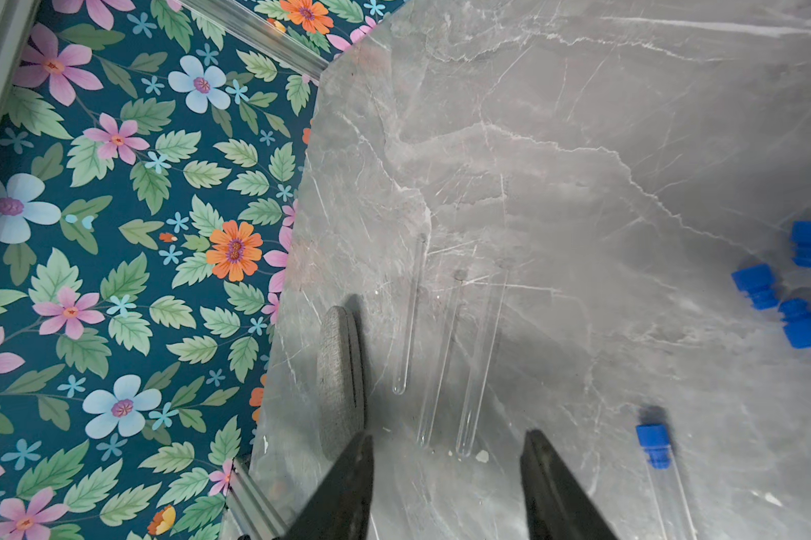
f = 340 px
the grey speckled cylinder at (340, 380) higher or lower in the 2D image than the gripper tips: Higher.
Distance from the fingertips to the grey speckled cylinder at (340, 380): 0.32 m.
